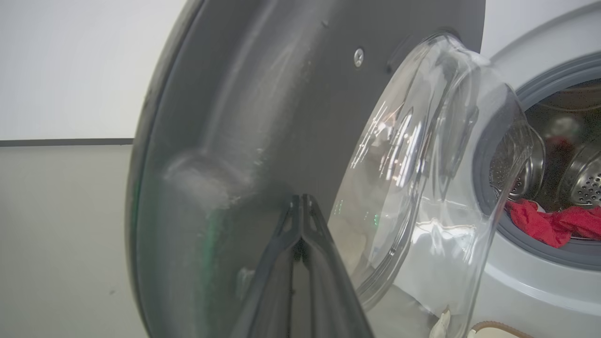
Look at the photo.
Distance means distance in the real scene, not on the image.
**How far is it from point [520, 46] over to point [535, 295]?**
about 45.2 cm

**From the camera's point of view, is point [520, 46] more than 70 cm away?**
no

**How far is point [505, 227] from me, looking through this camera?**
about 43.3 cm

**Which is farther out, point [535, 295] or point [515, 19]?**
point [535, 295]

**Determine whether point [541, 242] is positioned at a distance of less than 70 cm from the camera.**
yes

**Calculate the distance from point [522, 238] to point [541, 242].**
about 2.9 cm

